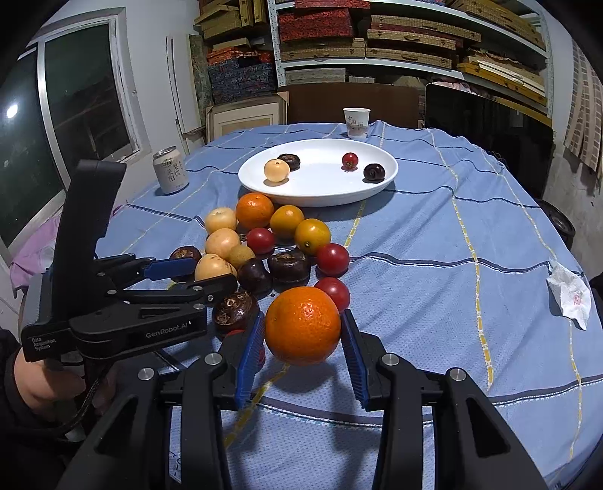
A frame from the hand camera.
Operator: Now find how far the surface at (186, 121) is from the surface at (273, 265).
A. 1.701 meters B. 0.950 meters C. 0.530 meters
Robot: A.
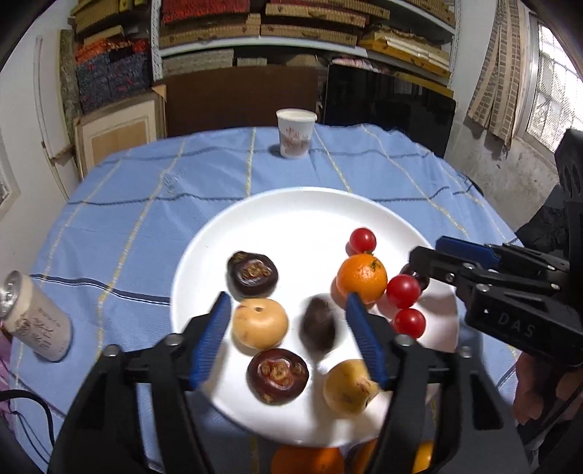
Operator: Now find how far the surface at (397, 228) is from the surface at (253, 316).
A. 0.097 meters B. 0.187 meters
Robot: B.
